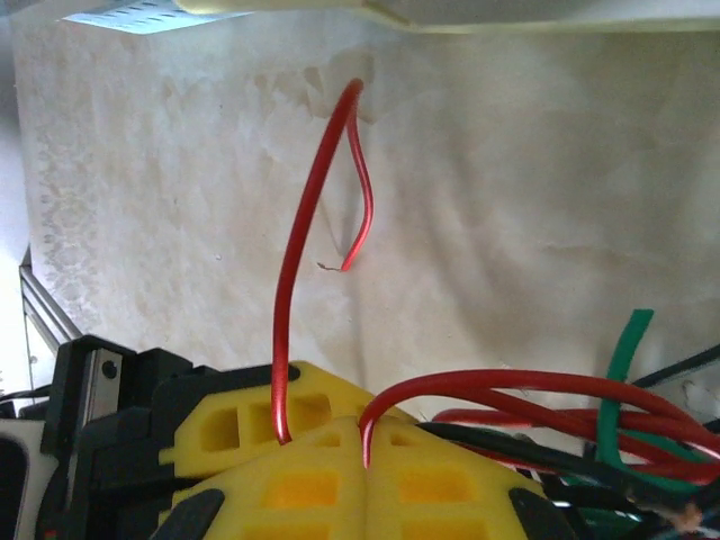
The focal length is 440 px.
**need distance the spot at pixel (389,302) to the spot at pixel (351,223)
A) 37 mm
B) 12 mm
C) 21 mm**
A

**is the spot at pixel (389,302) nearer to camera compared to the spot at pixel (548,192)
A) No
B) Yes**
A

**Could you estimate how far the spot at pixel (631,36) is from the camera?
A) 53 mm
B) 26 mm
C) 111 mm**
C

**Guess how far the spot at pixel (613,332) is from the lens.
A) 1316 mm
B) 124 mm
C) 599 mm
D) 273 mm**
B

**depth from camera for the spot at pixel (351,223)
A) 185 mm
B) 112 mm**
A

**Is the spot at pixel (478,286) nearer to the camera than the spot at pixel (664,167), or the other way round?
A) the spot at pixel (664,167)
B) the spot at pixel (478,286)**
A

